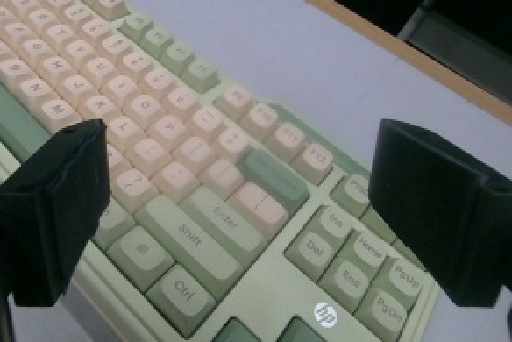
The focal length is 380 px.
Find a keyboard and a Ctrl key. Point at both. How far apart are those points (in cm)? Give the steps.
Keyboard: at (244, 249), depth ~ 16.3 cm
Ctrl key: at (177, 293), depth ~ 14.5 cm
Gap across the image ~ 2.9 cm
Depth gap = 16.3 - 14.5 = 1.8 cm
Straight-line distance = sqrt(gap across the image**2 + depth gap**2) = sqrt(2.9**2 + 1.8**2) = 3.4 cm
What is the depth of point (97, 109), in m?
0.196
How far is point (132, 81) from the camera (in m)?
0.221
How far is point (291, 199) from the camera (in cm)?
18.5
